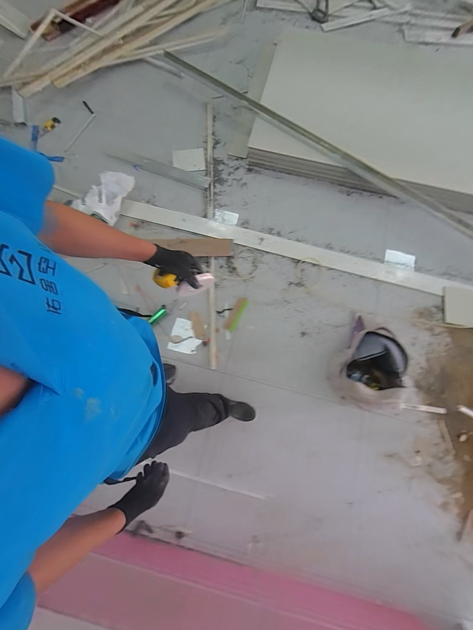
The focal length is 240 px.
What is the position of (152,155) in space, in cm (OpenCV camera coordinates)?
(-55.1, -104.5, 155.2)

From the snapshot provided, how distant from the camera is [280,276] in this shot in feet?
4.70

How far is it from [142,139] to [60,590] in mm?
2213

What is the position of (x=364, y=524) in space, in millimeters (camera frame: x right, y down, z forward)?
(582, 952, 1096)

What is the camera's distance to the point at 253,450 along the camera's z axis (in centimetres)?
121.7

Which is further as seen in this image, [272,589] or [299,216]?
[299,216]

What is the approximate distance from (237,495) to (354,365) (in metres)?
0.86

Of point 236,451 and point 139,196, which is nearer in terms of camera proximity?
point 236,451

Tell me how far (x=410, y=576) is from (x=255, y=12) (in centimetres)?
313.8

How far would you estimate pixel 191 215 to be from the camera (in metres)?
1.46

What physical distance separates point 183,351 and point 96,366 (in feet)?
3.51

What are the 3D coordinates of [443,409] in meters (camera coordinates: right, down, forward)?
(1.015, 0.464, 1.179)

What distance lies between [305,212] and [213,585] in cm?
184.8

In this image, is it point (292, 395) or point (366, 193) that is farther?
point (366, 193)

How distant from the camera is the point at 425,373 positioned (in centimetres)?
123.6

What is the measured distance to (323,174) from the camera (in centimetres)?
145.6

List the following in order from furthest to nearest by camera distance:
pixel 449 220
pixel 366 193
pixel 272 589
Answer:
pixel 366 193, pixel 449 220, pixel 272 589

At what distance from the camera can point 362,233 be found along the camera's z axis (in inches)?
55.29

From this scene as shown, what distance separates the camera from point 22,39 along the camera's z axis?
130.1 centimetres

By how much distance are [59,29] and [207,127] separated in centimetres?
92.4

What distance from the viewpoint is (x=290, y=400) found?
1.28 m

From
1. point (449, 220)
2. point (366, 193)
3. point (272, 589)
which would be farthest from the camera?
point (366, 193)

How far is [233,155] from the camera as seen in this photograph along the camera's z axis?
1.54 m
